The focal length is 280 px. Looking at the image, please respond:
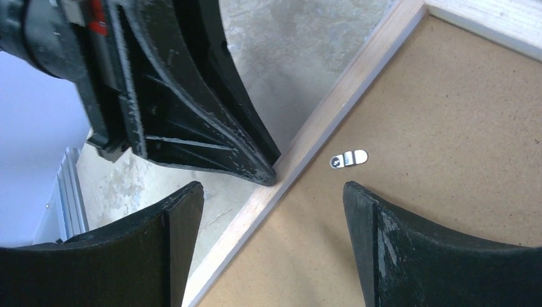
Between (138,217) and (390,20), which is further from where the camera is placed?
(390,20)

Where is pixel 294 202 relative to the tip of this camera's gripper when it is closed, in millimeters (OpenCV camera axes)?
(14, 14, 33)

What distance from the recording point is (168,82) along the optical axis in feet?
0.393

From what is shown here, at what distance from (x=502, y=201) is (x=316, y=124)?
9.5 cm

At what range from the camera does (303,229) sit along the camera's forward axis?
0.176 metres

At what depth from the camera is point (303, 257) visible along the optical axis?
0.572 feet

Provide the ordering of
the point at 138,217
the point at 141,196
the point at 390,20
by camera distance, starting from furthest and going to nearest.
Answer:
the point at 141,196 → the point at 390,20 → the point at 138,217

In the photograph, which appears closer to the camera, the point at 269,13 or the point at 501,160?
the point at 501,160

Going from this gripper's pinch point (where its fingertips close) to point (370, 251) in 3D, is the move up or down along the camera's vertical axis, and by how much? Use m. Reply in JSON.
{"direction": "down", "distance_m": 0.022}

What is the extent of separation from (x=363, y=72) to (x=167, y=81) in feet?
0.327

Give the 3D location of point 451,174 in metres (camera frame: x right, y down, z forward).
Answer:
(0.081, 0.007, 0.128)

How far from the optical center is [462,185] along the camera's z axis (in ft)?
0.409

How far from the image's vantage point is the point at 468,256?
0.175 ft

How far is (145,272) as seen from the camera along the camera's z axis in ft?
0.275

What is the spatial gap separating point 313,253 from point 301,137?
0.071 meters

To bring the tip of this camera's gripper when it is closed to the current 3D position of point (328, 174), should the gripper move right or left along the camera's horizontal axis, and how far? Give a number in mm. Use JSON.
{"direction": "right", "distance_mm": 33}

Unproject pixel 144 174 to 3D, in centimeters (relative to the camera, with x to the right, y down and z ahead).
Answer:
(-16.2, 2.0, 33.8)

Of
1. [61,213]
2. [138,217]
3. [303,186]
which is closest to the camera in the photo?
[138,217]

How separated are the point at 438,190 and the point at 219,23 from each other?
5.33 inches

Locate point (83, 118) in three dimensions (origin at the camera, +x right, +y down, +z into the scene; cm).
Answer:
(-36.6, -7.5, 52.1)

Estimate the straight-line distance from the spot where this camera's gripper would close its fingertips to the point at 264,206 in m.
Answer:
0.041

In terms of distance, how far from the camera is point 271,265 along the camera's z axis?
0.188 meters

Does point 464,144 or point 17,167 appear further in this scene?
point 17,167

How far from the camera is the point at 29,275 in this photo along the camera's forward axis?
48mm

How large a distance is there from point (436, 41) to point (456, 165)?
0.207 feet

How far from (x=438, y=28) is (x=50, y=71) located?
0.199 m

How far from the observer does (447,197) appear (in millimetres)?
127
